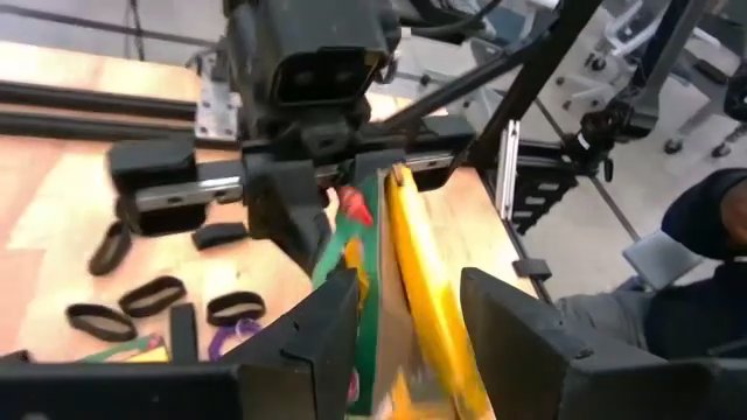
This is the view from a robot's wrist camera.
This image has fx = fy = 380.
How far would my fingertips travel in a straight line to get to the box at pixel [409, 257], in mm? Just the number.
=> 7
